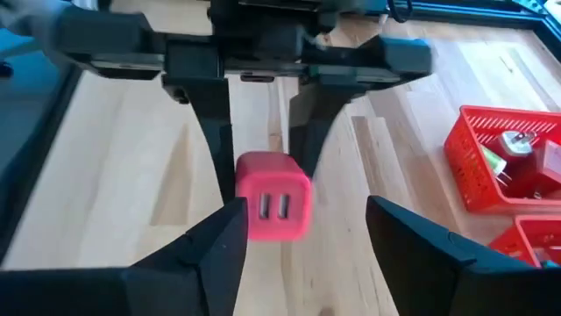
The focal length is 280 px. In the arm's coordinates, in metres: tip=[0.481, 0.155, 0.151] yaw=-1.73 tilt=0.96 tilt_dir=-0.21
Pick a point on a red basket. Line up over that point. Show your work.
Red basket: pixel (484, 122)
Spot straight below the gripper: (283, 284)
Gap right in the image ≈ 0.225 m
Gap up in the image ≈ 0.168 m
Image right, in the arm's axes = (cos(yaw), sin(yaw)) = (cos(-1.73), sin(-1.73)) = (-0.159, -0.987)
Image up, in the arm's axes = (-sin(yaw), cos(yaw)) = (0.987, -0.159)
Move = gap right × image right + gap up × image up = 0.225 × (-0.159, -0.987) + 0.168 × (0.987, -0.159) = (0.130, -0.249) m
Target = tip + move = (0.481, 0.155) + (0.130, -0.249) = (0.611, -0.094) m
Distance to move = √(0.130² + (-0.249)²) = 0.281 m
Lined up already (within 0.02 m)? 0.281 ≥ 0.02, so no
